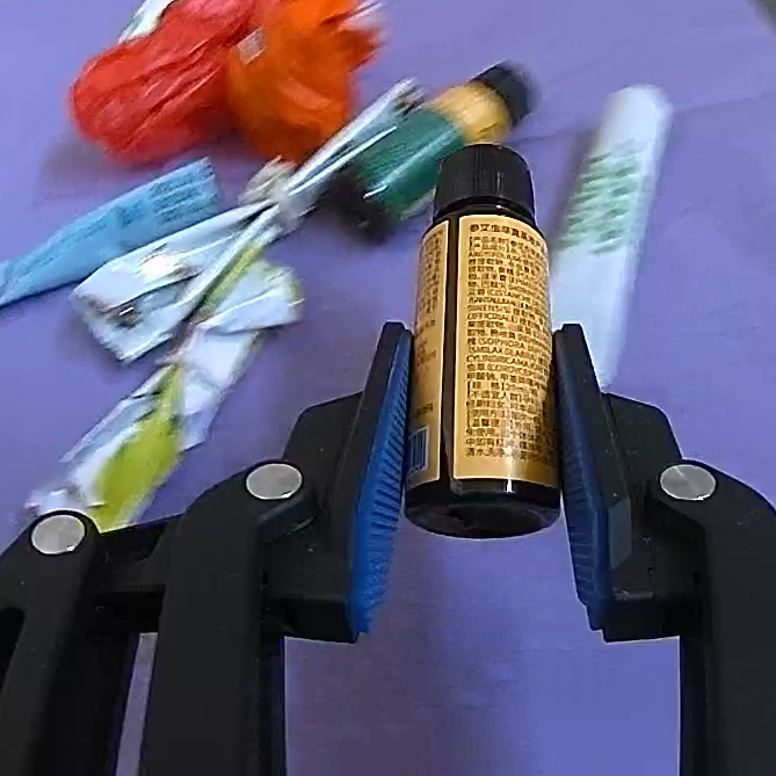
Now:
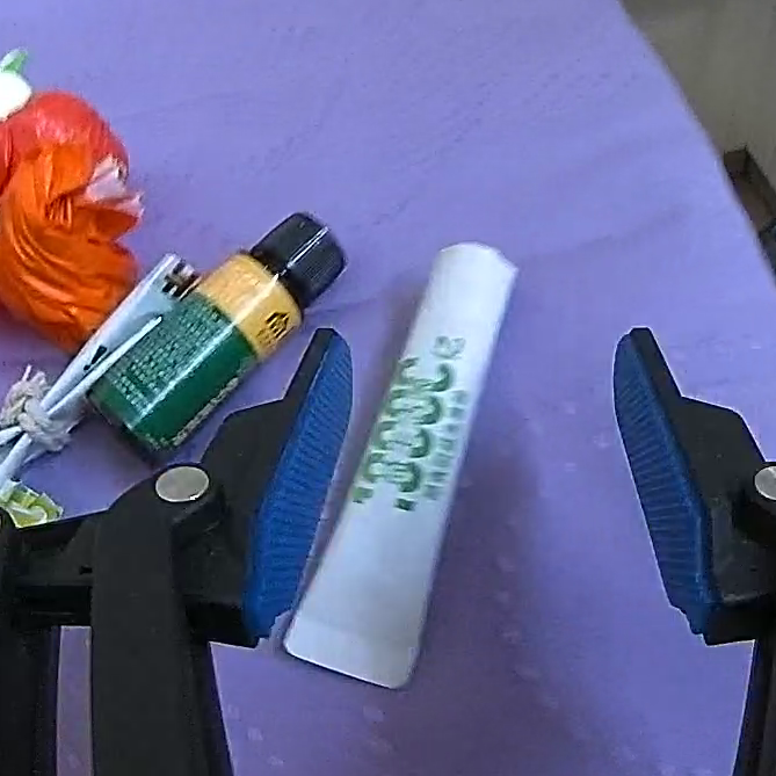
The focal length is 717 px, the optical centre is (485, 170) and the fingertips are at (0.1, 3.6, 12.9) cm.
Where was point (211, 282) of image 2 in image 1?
[440, 100]
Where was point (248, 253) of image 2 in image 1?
[468, 83]
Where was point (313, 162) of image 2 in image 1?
[489, 44]
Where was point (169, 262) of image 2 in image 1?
[405, 85]
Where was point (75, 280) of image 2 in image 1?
[323, 92]
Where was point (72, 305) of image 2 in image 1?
[316, 113]
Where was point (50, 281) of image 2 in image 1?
[302, 91]
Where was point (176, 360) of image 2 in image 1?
[411, 149]
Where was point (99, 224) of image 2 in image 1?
[351, 49]
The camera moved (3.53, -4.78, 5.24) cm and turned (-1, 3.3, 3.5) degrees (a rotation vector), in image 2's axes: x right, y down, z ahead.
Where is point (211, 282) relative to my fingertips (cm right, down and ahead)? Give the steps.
Match in image 1: (440, 100)
Lens distortion: large, but it has little effect on this depth
Without the rotation = (440, 100) rotated by (1, -3.3, -3.5) degrees = (394, 91)
Shift in y = 91 - 282 = -191 px
Pixels from centre = 91 - 170 = -79 px
Depth = (focal length · move down - pixels from centre · move ahead) / shift = (717 · (-4.78) - (-79) · 5.24) / (-191) = (-3427.26 - (-413.96)) / (-191) = -3013.3 / (-191) = 15.8 cm
Right of the camera ≈ -6.4 cm
Down from the camera ≈ 2.6 cm
From the fingertips = (right, down, depth) - fingertips = (-6.4, 2.6, 15.8) - (0.1, 3.6, 12.9) = (-6.5, -1.0, 2.9) cm
Would closing now pinch that exact spot? no
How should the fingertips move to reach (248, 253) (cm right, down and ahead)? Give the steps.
Match in image 1: (468, 83)
Lens distortion: small
Without the rotation = (468, 83) rotated by (1, -3.3, -3.5) degrees = (421, 72)
Shift in y = 72 - 253 = -181 px
Pixels from centre = 72 - 170 = -98 px
Depth = (focal length · move down - pixels from centre · move ahead) / shift = (717 · (-4.78) - (-98) · 5.24) / (-181) = (-3427.26 - (-513.52)) / (-181) = -2913.74 / (-181) = 16.1 cm
Right of the camera ≈ -5.5 cm
Down from the camera ≈ 1.9 cm
From the fingertips = (right, down, depth) - fingertips = (-5.5, 1.9, 16.1) - (0.1, 3.6, 12.9) = (-5.6, -1.7, 3.2) cm
Would closing now pinch that exact spot? no
